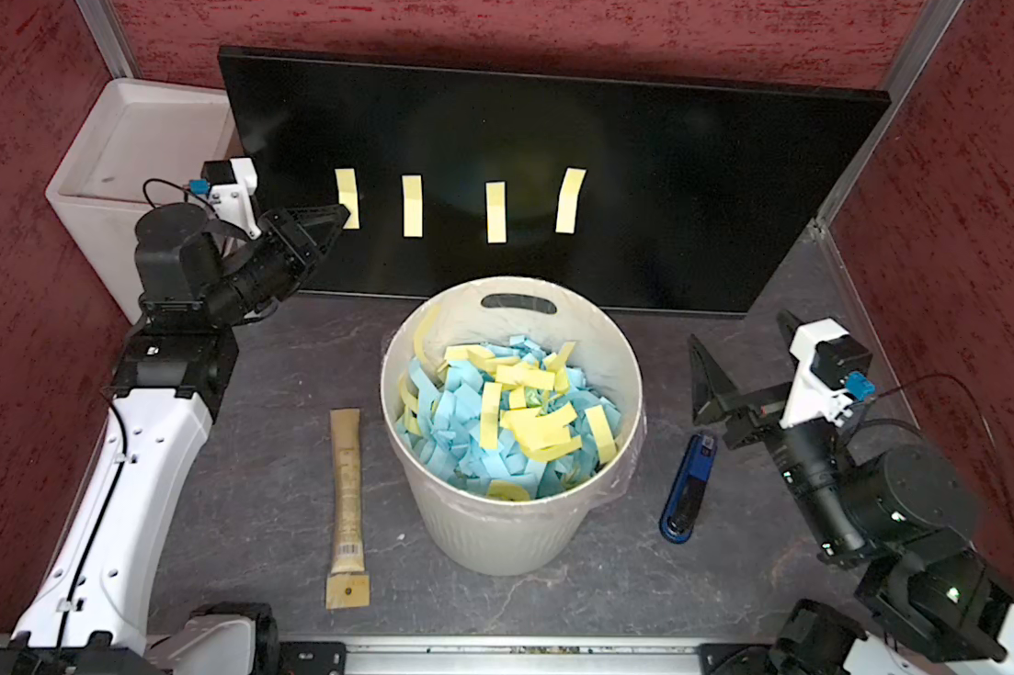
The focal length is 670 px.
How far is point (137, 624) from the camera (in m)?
0.423
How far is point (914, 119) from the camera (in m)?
1.027
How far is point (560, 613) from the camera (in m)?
0.804
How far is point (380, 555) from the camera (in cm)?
84.5
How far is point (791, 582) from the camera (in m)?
0.825
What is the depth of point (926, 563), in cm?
46.9
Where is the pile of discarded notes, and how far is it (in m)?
(511, 418), 0.702 m
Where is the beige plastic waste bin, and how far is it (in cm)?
(486, 534), 68.7 cm
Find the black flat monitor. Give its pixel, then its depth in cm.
(643, 186), 123.6 cm
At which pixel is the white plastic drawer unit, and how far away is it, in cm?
(139, 151), 98.8 cm
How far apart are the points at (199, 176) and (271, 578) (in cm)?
50.4
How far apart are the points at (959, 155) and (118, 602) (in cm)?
110.1
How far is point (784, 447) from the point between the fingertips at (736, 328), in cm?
12.0
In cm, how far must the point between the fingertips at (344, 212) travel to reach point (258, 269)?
12.9
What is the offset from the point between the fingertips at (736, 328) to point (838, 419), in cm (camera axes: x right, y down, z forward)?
3.7, 6.1, -11.0
